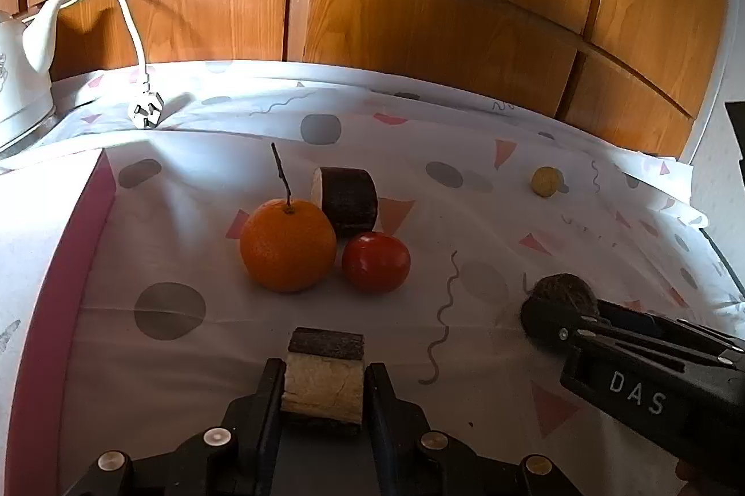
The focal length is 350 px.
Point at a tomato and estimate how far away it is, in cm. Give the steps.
Pixel: (376, 261)
Edges: (341, 262), (409, 262)
Apparent size = 409 - 341 = 68 px
True size: about 3.0 cm
Depth = focal length * true size / apparent size = 350 * 3.0 / 68 = 15.4 cm
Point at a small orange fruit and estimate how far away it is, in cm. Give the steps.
Pixel: (286, 243)
Edges: (239, 245), (336, 245)
Apparent size = 336 - 239 = 97 px
True size: about 4.0 cm
Depth = focal length * true size / apparent size = 350 * 4.0 / 97 = 14.4 cm
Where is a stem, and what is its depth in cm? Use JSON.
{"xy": [290, 207], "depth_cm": 14.0}
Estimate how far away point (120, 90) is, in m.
0.309
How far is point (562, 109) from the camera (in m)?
0.381
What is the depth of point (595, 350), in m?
0.078
